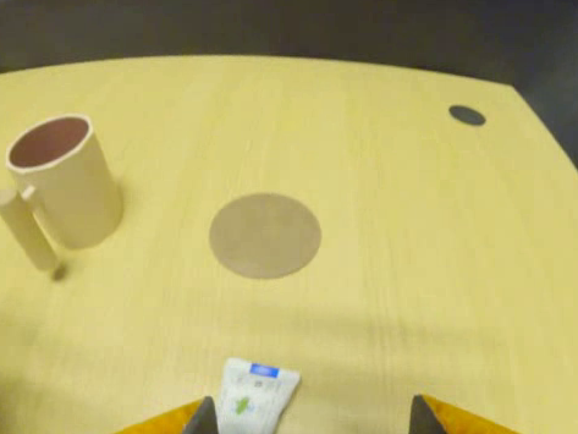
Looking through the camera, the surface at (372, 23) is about 0.518 m away.
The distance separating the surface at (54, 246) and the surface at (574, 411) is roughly 0.436 m.
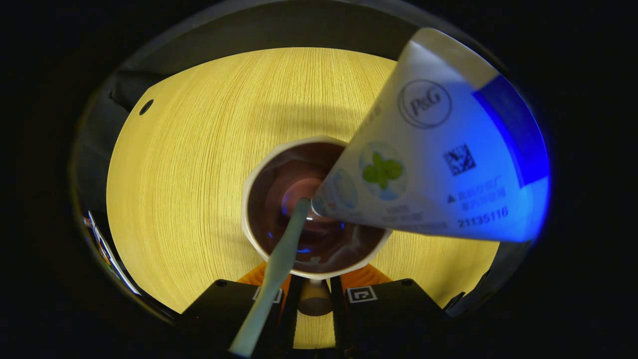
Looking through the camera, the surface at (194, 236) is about 0.192 m away.
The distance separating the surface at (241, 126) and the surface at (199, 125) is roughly 0.089 m.
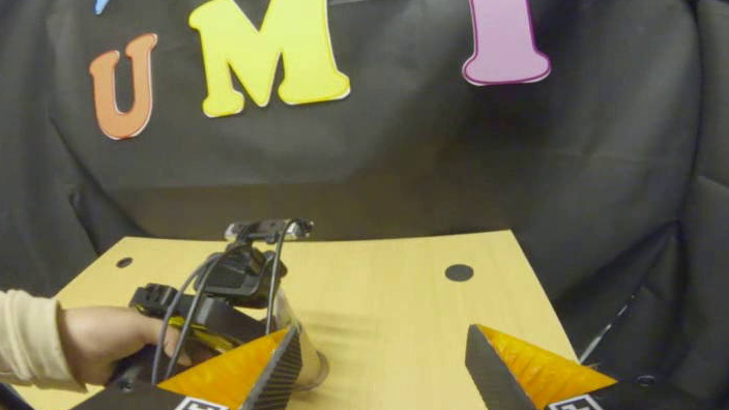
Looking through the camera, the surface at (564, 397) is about 0.075 m away.
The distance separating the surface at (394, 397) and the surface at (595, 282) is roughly 0.635 m.
